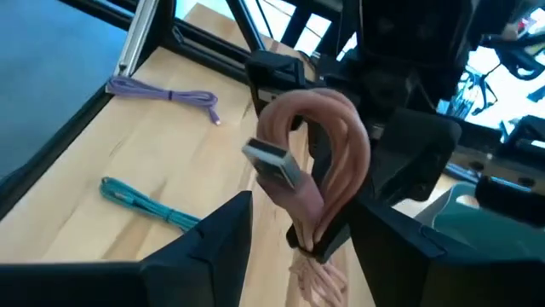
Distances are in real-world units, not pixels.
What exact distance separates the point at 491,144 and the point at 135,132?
394 mm

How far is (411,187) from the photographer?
14.7cm

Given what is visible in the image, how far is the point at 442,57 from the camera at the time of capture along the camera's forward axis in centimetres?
13.5

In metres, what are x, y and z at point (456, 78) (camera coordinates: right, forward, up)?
(0.093, 0.143, 0.039)

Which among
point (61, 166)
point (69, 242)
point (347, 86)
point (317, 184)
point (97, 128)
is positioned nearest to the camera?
point (317, 184)

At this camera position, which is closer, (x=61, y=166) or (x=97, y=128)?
(x=61, y=166)

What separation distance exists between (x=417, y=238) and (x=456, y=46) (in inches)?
4.21

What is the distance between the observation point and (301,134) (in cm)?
49.8

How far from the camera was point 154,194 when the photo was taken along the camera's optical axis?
348 mm

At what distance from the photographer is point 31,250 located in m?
0.27

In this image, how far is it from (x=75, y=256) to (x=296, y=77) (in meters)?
0.29

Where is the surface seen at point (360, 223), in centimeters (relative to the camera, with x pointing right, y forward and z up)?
(2.8, 9.2, -2.4)

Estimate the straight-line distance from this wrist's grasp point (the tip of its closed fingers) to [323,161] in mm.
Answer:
29

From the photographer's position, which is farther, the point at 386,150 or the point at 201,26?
the point at 201,26

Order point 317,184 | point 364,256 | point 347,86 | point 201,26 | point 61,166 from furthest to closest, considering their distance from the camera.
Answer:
point 201,26 > point 61,166 > point 347,86 > point 317,184 > point 364,256

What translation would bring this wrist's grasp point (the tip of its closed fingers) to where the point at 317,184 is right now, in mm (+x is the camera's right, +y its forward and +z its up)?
(7, 12, 5)

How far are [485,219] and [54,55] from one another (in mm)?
1554

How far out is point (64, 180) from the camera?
317mm

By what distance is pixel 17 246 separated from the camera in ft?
0.88

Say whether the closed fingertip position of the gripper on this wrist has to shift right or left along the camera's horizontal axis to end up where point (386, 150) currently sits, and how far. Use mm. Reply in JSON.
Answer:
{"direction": "right", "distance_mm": 40}

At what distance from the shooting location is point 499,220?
1.455 feet

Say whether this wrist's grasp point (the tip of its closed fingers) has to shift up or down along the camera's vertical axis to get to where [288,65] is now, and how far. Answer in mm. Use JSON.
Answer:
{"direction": "up", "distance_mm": 70}

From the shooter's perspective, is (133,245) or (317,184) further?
(133,245)

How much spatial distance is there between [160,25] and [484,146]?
0.49 m

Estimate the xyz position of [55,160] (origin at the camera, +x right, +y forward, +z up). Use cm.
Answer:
(-26.4, 32.4, -0.9)

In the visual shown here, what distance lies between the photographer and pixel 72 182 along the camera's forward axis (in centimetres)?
31.8

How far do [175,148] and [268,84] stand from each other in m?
0.26
